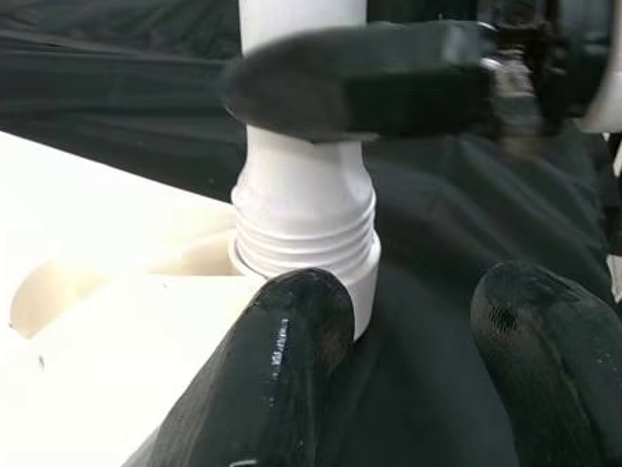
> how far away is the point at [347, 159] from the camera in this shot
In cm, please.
I'd estimate 17.7 centimetres.
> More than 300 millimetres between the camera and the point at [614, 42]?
No
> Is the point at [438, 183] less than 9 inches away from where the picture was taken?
No
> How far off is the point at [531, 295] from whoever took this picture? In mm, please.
I'd say 78 millimetres.
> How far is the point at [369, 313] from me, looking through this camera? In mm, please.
It's roughly 209 millimetres from the lens.
